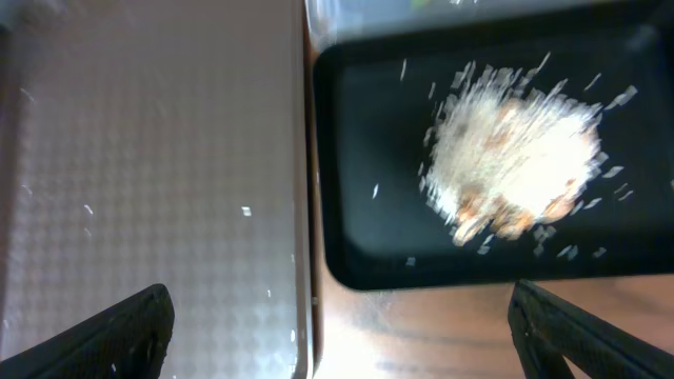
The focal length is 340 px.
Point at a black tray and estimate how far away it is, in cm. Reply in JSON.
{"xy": [392, 251], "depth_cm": 26.5}
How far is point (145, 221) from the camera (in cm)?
29.7
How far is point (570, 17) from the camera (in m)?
0.256
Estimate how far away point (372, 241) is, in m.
0.268
